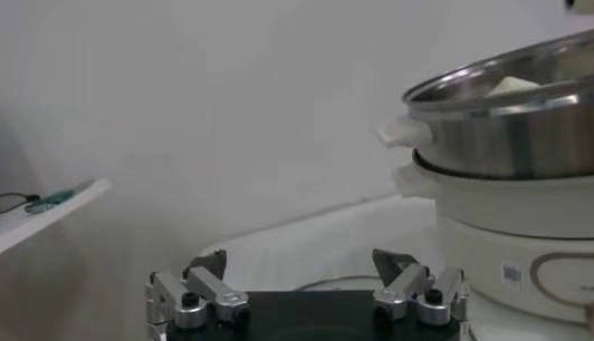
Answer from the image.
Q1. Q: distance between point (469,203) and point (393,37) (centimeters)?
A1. 41.2cm.

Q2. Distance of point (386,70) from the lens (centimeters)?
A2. 68.3cm.

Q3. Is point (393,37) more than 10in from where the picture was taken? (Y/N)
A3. Y.

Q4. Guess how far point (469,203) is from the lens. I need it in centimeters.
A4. 35.7cm.

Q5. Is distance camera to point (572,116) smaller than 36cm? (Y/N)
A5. Y.

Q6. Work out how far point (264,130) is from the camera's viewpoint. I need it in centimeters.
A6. 72.0cm.

